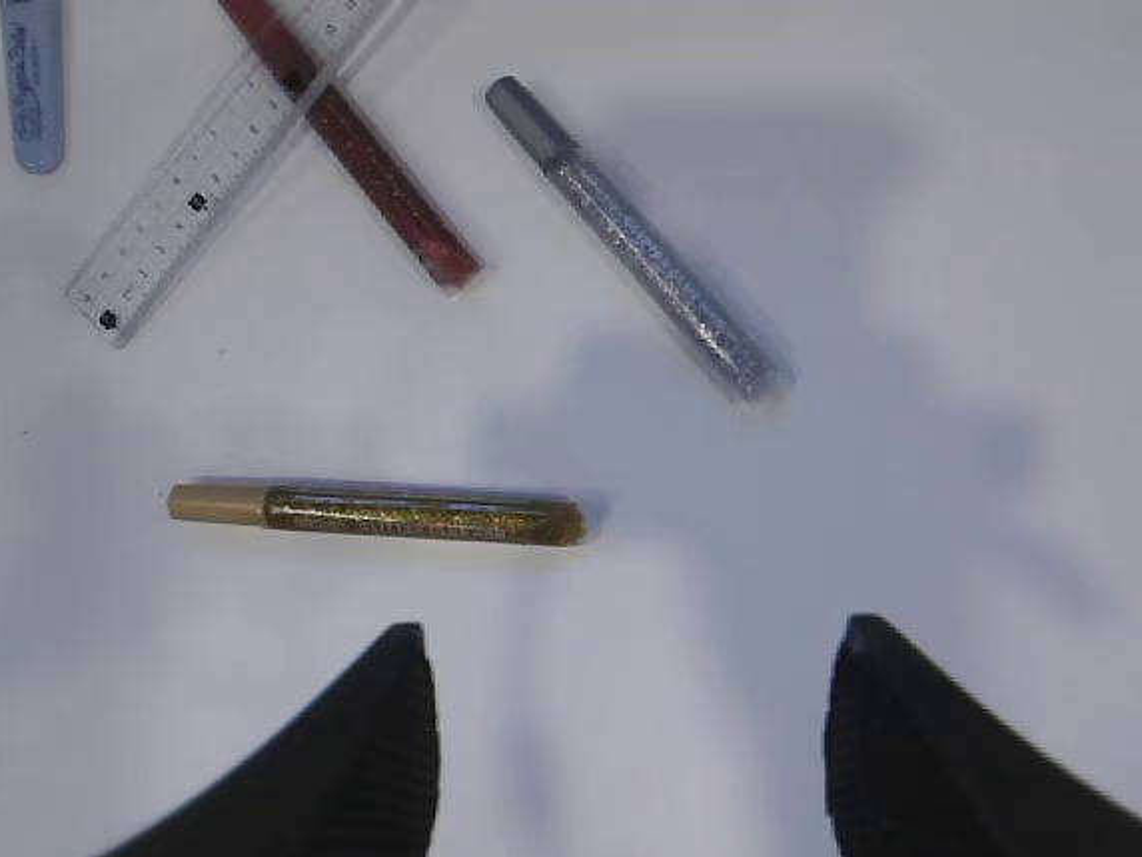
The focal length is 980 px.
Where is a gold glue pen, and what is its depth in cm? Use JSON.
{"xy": [372, 514], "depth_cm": 29.8}
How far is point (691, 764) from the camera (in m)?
0.291
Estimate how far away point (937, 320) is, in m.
0.294
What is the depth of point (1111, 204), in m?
0.291
